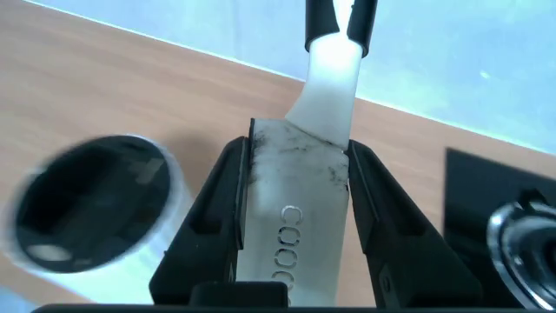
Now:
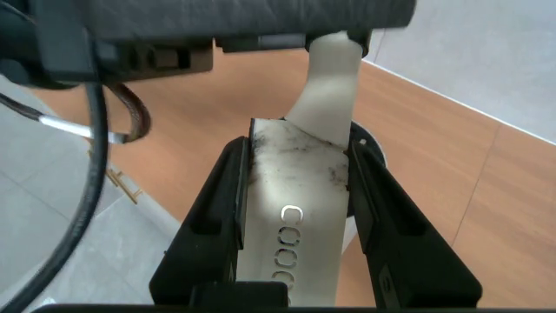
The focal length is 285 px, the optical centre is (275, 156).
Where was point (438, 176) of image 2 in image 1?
hidden
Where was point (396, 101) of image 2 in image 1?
[267, 98]
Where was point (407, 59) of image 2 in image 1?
[266, 55]
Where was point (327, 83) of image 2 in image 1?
moved
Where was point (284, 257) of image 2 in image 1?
moved
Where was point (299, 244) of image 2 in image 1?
moved
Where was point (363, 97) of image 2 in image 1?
[233, 100]
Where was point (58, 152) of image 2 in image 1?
out of view
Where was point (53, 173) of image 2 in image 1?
out of view
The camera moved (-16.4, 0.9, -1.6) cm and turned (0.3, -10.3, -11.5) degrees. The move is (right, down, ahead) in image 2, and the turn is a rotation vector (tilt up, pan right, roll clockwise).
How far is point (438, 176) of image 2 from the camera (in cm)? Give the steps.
Match in image 1: hidden, so can't triangulate
Estimated depth ≈ 55.4 cm
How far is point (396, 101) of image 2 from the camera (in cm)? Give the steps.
Match in image 1: (267, 98)
Lens distortion: small
With the camera's turn undone = (267, 98) rotated by (-0.3, 10.3, 11.5) degrees = (330, 103)
Parallax in x = 330 - 396 = -66 px
Pixels from centre = 330 - 275 = 55 px
Depth = (focal length · move right - pixels from centre · move ahead) / parallax = (285 · (-16.4) - 55 · (-1.6)) / (-66) = (-4674 - (-88)) / (-66) = -4586 / (-66) = 69.5 cm
